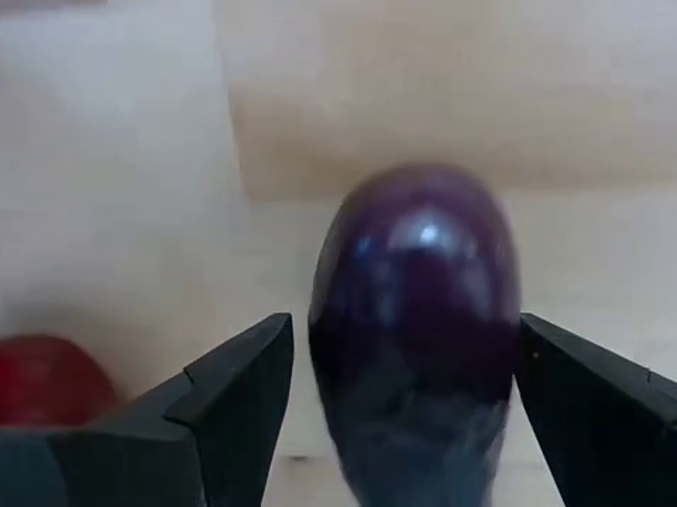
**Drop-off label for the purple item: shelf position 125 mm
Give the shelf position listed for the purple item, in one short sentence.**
The listed shelf position is 125 mm.

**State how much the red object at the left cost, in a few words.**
Can't tell from the photo.

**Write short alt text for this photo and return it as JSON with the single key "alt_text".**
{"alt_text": "A glossy dark purple object between two black gripper fingers above a pale wooden surface, with a red rounded object at the left edge."}

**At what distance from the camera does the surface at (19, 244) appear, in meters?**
0.137 m

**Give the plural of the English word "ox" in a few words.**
The plural is "oxen".

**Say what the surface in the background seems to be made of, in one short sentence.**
It seems to be made of pale wood.

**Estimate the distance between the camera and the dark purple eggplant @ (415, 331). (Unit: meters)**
0.086 m

